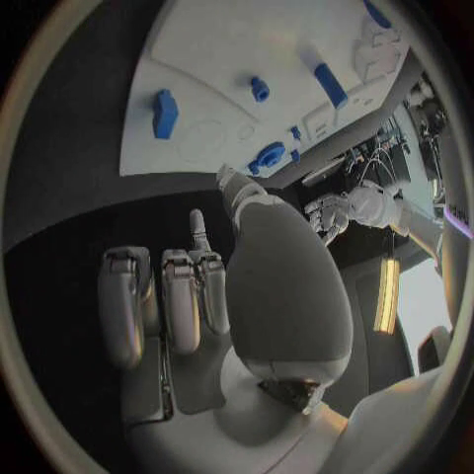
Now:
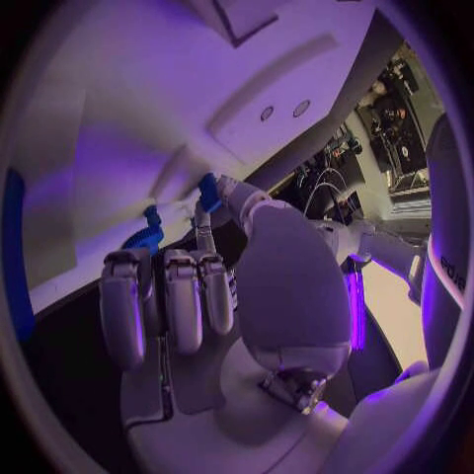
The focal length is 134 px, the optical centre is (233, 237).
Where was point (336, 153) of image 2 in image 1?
[385, 146]
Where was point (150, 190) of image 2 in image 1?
[305, 115]
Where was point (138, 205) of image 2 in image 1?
[296, 121]
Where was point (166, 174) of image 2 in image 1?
[316, 111]
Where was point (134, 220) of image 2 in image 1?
[285, 130]
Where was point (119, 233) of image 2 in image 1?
[275, 133]
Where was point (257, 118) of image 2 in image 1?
[351, 101]
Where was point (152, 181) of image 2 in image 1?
[310, 111]
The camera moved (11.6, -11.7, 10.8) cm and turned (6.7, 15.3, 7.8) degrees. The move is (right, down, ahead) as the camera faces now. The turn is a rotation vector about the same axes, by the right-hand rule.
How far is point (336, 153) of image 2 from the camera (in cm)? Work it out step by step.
Match in image 1: (385, 146)
Lens distortion: too large to triangulate
Estimated depth ~ 97.9 cm
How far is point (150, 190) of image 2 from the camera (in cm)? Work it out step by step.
Match in image 1: (305, 115)
Lens distortion: too large to triangulate
Estimated depth ~ 9.7 cm
